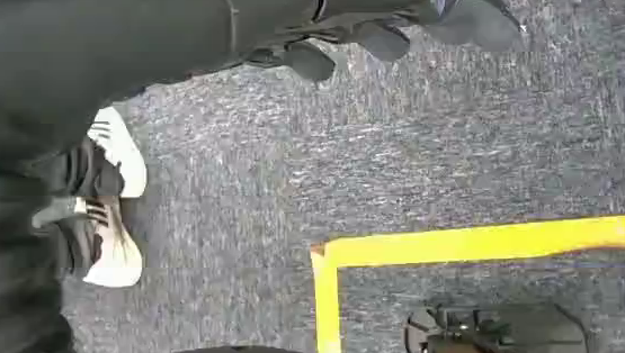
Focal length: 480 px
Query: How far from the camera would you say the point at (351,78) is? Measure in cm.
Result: 74.1 cm from the camera.
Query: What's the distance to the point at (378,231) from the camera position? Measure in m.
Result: 0.695 m.
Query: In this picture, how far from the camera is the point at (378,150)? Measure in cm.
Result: About 70.4 cm.
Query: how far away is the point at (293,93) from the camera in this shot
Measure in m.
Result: I'd estimate 0.810 m.
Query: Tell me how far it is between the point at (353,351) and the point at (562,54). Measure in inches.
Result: 19.8 in or so.
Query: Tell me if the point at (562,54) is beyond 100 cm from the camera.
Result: no
